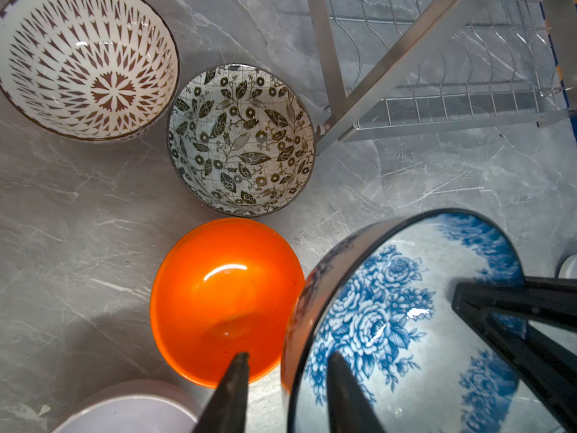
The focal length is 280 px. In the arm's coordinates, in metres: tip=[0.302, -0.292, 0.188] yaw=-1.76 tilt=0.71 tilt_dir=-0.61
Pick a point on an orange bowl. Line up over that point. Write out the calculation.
Orange bowl: pixel (222, 297)
Going straight down, the gripper lands at: (289, 367)
Offset right in the picture ≈ -0.007 m
Offset up in the picture ≈ 0.005 m
Picture right, in the arm's axes = (cos(yaw), sin(yaw)) = (cos(-1.76), sin(-1.76)) = (-0.188, -0.982)
Picture up, in the arm's axes = (-sin(yaw), cos(yaw)) = (0.982, -0.188)
Move = offset right · picture right + offset up · picture up = -0.007 · (-0.188, -0.982) + 0.005 · (0.982, -0.188) = (0.006, 0.006) m
New position = tip + move = (0.302, -0.292) + (0.006, 0.006) = (0.308, -0.286) m
Length of the move = √(0.006² + 0.006²) = 0.008 m
Lined up to begin with (within 0.02 m)? 0.008 < 0.02, so yes
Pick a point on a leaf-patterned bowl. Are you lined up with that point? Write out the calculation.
Leaf-patterned bowl: pixel (240, 141)
Going straight down, the gripper lands at: (289, 367)
Offset right in the picture ≈ 0.005 m, ignoring height (the point only appears left of the landing spot because of the viewpoint)
Offset up in the picture ≈ 0.138 m
Picture right, in the arm's axes = (cos(yaw), sin(yaw)) = (cos(-1.76), sin(-1.76)) = (-0.188, -0.982)
Picture up, in the arm's axes = (-sin(yaw), cos(yaw)) = (0.982, -0.188)
Move = offset right · picture right + offset up · picture up = 0.005 · (-0.188, -0.982) + 0.138 · (0.982, -0.188) = (0.135, -0.031) m
New position = tip + move = (0.302, -0.292) + (0.135, -0.031) = (0.437, -0.323) m
Length of the move = √(0.135² + (-0.031)²) = 0.139 m
Lined up (within 0.02 m)? 0.139 ≥ 0.02, so no
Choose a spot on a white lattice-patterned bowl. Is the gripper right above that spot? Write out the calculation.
White lattice-patterned bowl: pixel (84, 59)
Going straight down, the gripper lands at: (289, 367)
Offset right in the picture ≈ -0.123 m
Offset up in the picture ≈ 0.186 m
Picture right, in the arm's axes = (cos(yaw), sin(yaw)) = (cos(-1.76), sin(-1.76)) = (-0.188, -0.982)
Picture up, in the arm's axes = (-sin(yaw), cos(yaw)) = (0.982, -0.188)
Move = offset right · picture right + offset up · picture up = -0.123 · (-0.188, -0.982) + 0.186 · (0.982, -0.188) = (0.206, 0.086) m
New position = tip + move = (0.302, -0.292) + (0.206, 0.086) = (0.508, -0.206) m
Length of the move = √(0.206² + 0.086²) = 0.223 m
Lined up (within 0.02 m)? 0.223 ≥ 0.02, so no
